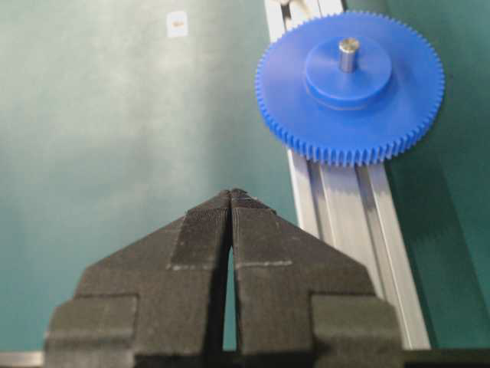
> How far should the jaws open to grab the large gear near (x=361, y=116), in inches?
roughly 4.5 in
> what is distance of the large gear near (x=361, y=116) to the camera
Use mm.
298 mm.
